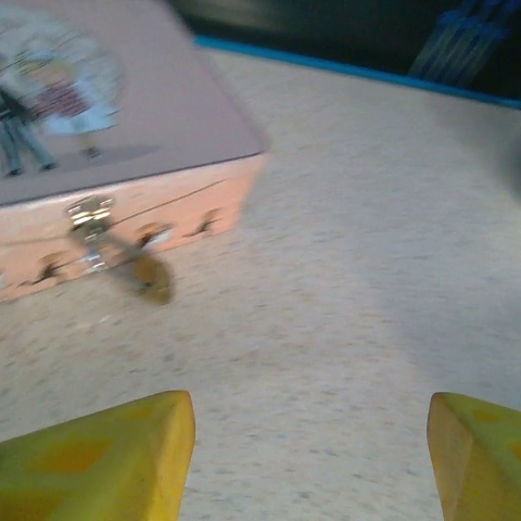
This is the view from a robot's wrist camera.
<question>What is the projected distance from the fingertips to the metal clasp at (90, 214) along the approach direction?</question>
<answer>140 mm</answer>
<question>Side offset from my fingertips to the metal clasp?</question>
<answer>Left by 117 mm</answer>
